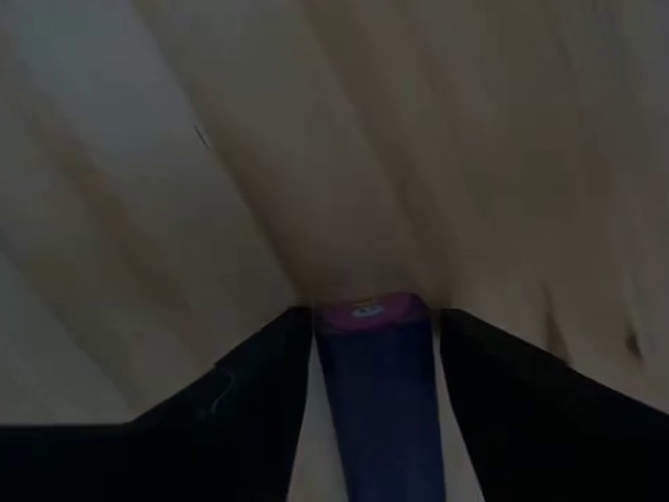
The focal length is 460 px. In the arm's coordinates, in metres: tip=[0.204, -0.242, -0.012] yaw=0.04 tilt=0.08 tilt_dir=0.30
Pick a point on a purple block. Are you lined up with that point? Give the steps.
Purple block: pixel (368, 363)
Where the gripper would land: (375, 327)
Gap right in the picture ≈ -0.004 m
Gap up in the picture ≈ -0.003 m
Picture right, in the arm's axes = (cos(yaw), sin(yaw)) = (cos(0.04), sin(0.04)) = (0.999, 0.040)
Picture up, in the arm's axes = (-sin(yaw), cos(yaw)) = (-0.040, 0.999)
Move = gap right × picture right + gap up × picture up = -0.004 × (0.999, 0.040) + (-0.003) × (-0.040, 0.999) = (-0.004, -0.003) m
Goal = tip + move = (0.204, -0.242) + (-0.004, -0.003) = (0.200, -0.245) m
Length of the move = √((-0.004)² + (-0.003)²) = 0.005 m
Lined up (within 0.02 m)? 0.005 < 0.02, so yes
